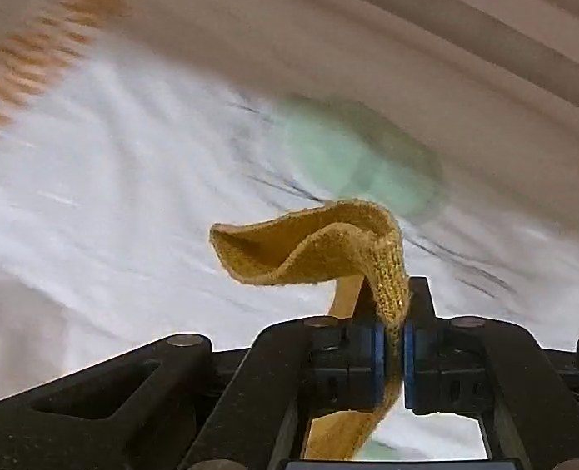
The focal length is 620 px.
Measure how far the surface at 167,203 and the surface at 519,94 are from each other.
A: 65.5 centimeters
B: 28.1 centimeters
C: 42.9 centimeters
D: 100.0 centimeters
A: 65.5 centimeters
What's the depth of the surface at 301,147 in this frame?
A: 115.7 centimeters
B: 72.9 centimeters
B: 72.9 centimeters
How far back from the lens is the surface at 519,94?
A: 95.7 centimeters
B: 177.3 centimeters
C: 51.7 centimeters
A: 95.7 centimeters
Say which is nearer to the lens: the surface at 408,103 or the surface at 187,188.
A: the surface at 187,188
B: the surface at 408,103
A: the surface at 187,188
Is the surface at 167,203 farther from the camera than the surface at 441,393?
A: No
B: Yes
B: Yes
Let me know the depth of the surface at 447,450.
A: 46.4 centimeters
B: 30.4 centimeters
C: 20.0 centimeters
A: 46.4 centimeters
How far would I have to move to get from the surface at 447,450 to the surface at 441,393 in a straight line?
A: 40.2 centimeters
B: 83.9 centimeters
A: 40.2 centimeters
